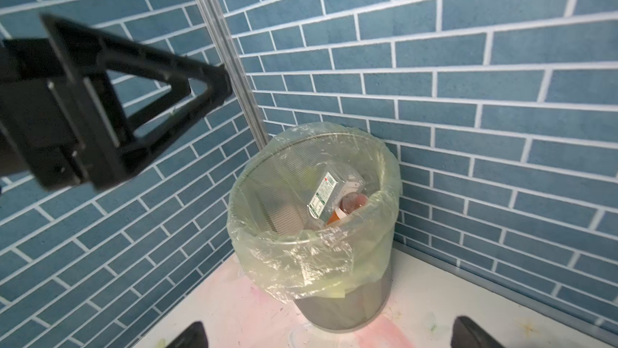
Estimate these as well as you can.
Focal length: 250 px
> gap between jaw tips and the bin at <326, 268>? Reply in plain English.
That's about 7.1 inches.
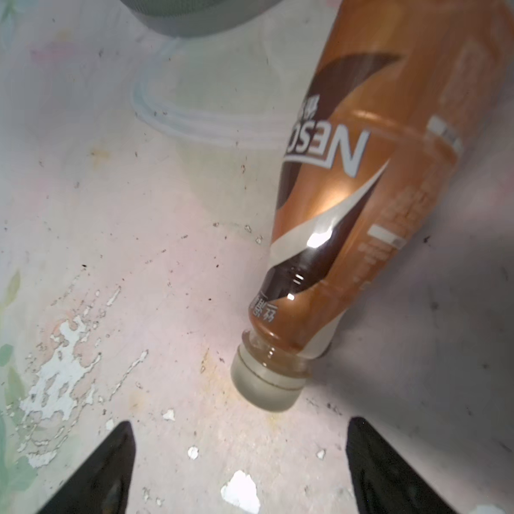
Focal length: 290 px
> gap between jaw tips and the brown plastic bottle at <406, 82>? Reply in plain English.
That's about 4.4 inches.
